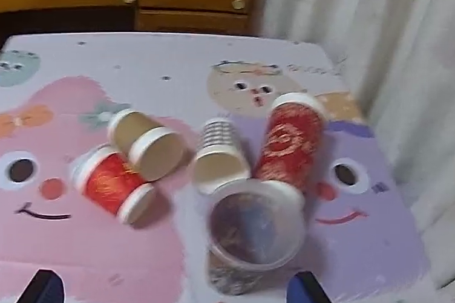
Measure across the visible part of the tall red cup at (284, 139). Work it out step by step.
Physical size ≈ 7.5 cm
Edges: (265, 134), (318, 149)
Size in the image = √((318 - 265)² + (149 - 134)²) = 55 px
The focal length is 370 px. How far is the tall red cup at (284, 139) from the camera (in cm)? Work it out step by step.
Distance from the camera = focal length · physical size / size in the image = 370 · 7.5 / 55 = 50.5 cm
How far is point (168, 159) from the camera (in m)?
0.50
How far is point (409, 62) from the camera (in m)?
0.49
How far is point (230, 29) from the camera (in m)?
1.18
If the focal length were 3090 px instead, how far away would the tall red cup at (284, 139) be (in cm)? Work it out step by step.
Distance from the camera = focal length · physical size / size in the image = 3090 · 7.5 / 55 = 421.4 cm
